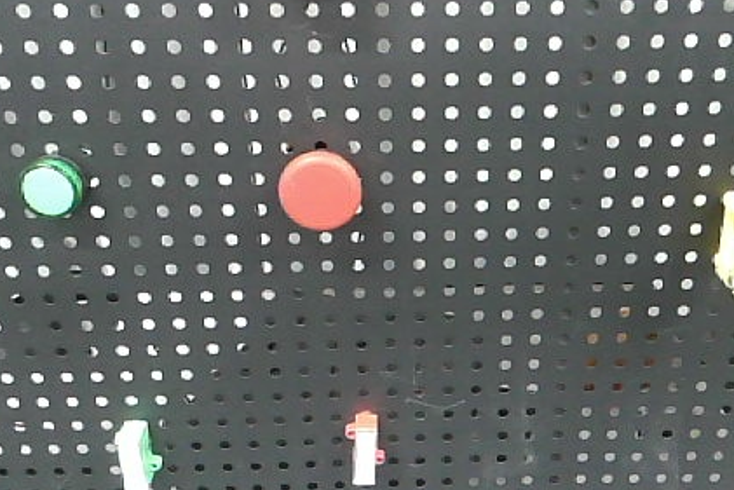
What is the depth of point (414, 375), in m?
0.47
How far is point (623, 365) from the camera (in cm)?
47.4
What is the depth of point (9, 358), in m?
0.46
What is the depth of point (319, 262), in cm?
43.9
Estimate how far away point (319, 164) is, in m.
0.39
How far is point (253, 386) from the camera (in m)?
0.47
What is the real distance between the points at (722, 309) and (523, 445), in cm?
13.4
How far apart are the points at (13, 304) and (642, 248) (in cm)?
32.8
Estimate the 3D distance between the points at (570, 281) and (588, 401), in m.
0.07
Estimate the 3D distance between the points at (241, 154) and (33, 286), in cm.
13.3
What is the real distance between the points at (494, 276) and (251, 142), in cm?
14.0
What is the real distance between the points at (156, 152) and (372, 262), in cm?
11.8
